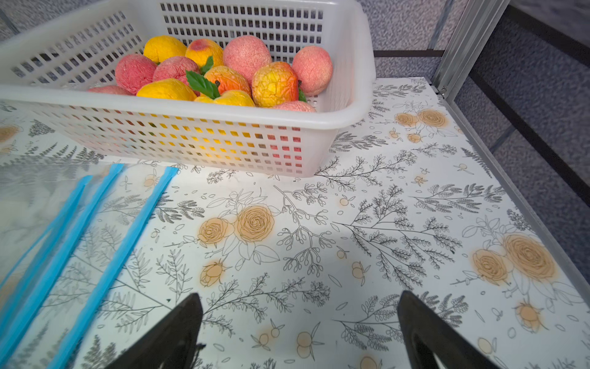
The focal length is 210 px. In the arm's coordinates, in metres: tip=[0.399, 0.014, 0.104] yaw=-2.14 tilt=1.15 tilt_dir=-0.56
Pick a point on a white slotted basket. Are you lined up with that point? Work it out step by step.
White slotted basket: at (191, 137)
Going straight down, the gripper lands at: (300, 329)
Offset right in the image ~ -0.103 m
Offset up in the image ~ 0.133 m
Image right, in the arm's axes = (cos(yaw), sin(yaw)) = (cos(-2.14), sin(-2.14)) = (-0.539, -0.842)
Image up, in the arm's axes = (-sin(yaw), cos(yaw)) = (0.842, -0.539)
Move = offset right * image right + offset up * image up = -0.103 * (-0.539, -0.842) + 0.133 * (0.842, -0.539) = (0.168, 0.015) m
Target = tip + move = (0.399, 0.014) + (0.168, 0.015) = (0.567, 0.029) m
Distance to move = sqrt(0.168**2 + 0.015**2) = 0.169 m
Lined up (within 0.02 m)? 0.169 >= 0.02, so no
